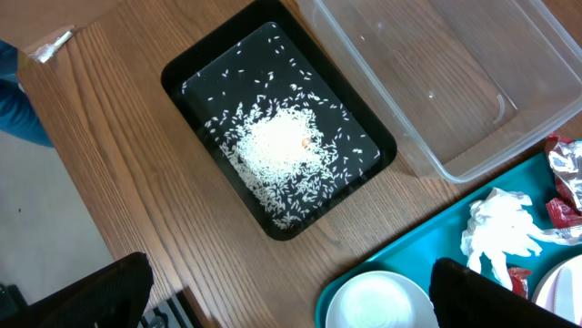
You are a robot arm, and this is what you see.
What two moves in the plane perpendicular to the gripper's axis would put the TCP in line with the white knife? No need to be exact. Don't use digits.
Right by thirty-one centimetres, down by twenty centimetres.
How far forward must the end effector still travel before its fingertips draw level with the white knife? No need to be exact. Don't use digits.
Seventeen centimetres.
